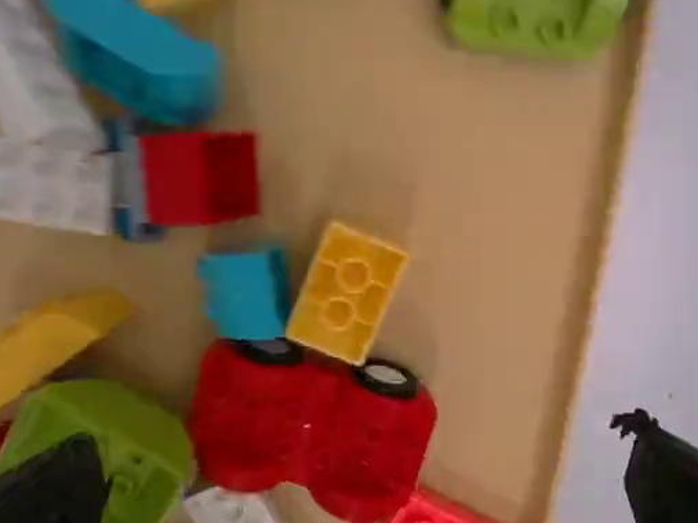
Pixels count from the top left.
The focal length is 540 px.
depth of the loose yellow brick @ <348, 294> Close to 20.2 cm.
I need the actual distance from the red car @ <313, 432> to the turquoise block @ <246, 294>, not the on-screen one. roughly 6.1 cm
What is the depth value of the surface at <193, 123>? The depth is 20.9 cm.
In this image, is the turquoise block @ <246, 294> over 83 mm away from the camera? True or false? True.
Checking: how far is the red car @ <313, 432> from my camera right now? The depth is 21.2 cm.
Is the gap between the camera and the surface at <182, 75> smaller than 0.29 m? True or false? True.
